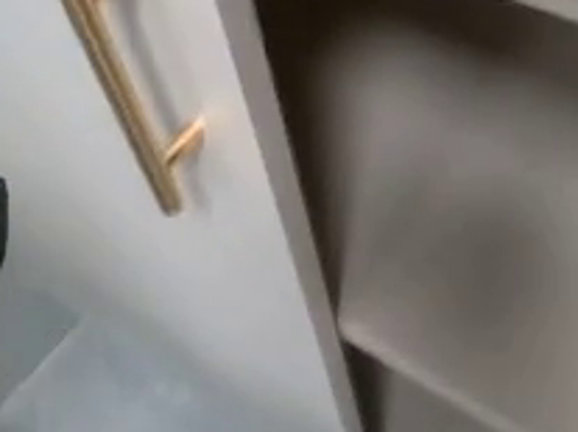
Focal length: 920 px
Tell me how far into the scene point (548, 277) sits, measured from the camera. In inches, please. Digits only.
20.3

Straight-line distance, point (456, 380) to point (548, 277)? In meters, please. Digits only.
0.084

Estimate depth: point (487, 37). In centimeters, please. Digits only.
62.7

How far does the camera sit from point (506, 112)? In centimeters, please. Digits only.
59.1

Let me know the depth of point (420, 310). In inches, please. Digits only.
20.3

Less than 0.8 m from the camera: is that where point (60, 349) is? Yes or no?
No

